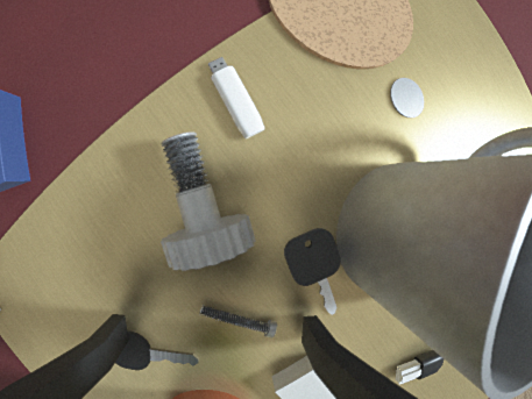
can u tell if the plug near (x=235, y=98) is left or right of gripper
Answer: right
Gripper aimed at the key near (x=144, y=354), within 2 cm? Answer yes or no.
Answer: No.
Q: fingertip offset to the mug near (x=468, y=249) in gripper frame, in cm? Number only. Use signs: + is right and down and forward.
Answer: (6.6, -6.3, -8.4)
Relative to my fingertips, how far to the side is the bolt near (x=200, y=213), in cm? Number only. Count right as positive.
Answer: -0.2
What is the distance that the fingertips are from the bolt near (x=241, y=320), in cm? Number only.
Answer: 1.7
